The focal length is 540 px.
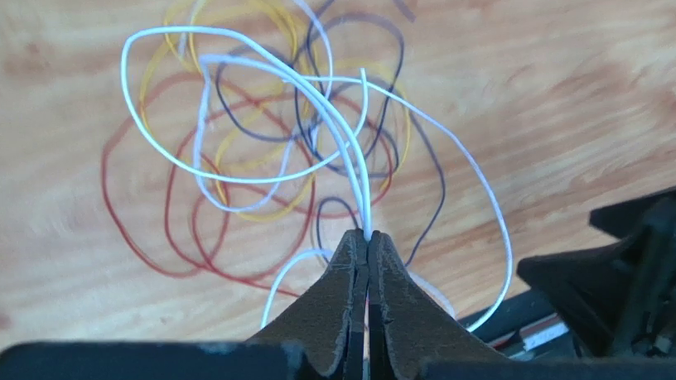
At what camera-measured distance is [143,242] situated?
378 mm

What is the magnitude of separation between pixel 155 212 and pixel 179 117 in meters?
0.068

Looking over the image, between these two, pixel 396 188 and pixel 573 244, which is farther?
pixel 573 244

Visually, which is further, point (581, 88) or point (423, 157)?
point (581, 88)

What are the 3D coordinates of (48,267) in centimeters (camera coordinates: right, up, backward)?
(-18.9, -5.1, -36.3)

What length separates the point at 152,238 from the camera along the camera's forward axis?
0.380m

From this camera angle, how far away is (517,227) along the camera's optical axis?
1.496 ft

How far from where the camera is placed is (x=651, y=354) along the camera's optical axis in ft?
0.877

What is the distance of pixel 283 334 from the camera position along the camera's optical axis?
8.0cm

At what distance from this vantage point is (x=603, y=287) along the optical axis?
276 millimetres

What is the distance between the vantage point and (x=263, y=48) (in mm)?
399

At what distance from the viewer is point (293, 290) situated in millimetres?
406

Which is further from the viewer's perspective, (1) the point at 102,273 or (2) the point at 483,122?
(2) the point at 483,122

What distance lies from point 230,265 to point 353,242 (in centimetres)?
27.4

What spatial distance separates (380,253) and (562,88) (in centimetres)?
40.8

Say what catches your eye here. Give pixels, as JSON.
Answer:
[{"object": "white cable", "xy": [365, 201]}]

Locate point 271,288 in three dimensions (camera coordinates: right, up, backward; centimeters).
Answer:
(-4.8, -7.2, -40.1)

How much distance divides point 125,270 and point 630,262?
312 millimetres
